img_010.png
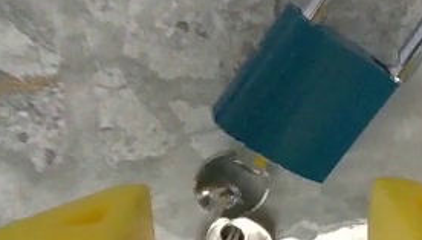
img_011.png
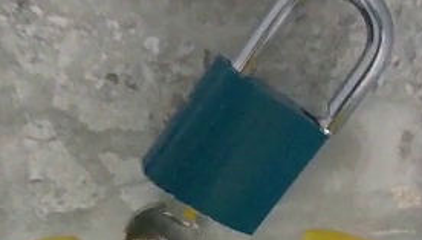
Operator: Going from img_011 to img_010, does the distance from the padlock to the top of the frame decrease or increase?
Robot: decrease
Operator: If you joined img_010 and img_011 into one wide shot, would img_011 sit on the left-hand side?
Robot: no
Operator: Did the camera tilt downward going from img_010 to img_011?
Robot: no
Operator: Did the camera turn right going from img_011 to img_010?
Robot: no
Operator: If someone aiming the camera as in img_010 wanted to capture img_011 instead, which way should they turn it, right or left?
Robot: right
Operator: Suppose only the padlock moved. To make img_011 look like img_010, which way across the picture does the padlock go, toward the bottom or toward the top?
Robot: toward the top
